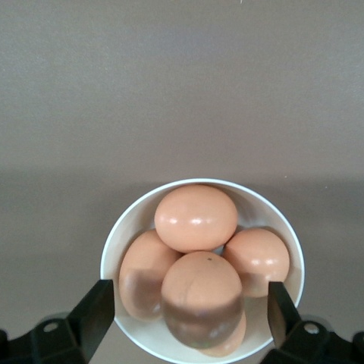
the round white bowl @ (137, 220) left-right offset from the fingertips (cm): 3.5 to the left
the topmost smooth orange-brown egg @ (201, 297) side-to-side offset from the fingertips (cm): 0.5 to the right
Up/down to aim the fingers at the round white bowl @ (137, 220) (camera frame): up
